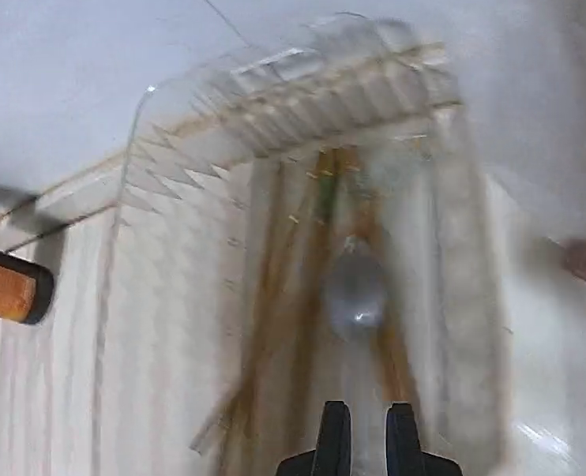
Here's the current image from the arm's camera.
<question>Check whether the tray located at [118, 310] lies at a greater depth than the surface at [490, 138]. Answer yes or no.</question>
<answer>Yes</answer>
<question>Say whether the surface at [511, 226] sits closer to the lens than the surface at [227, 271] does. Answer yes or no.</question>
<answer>Yes</answer>
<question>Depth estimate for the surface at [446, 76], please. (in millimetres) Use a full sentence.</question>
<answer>The distance from the camera to the surface at [446, 76] comes out to 261 mm.</answer>
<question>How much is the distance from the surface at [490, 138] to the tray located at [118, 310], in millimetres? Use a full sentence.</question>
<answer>In the real scene, the surface at [490, 138] and the tray located at [118, 310] are separated by 316 mm, point to point.</answer>
